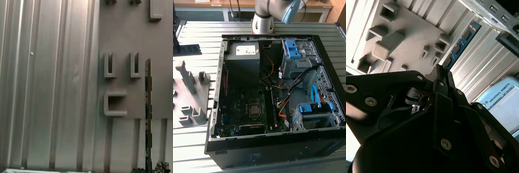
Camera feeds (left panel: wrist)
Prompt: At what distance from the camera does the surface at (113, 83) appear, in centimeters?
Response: 41.2 centimeters

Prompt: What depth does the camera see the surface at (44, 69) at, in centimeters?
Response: 42.7 centimeters

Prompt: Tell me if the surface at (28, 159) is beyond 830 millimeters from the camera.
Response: no

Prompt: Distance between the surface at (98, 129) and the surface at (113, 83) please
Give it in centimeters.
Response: 7.0 centimeters

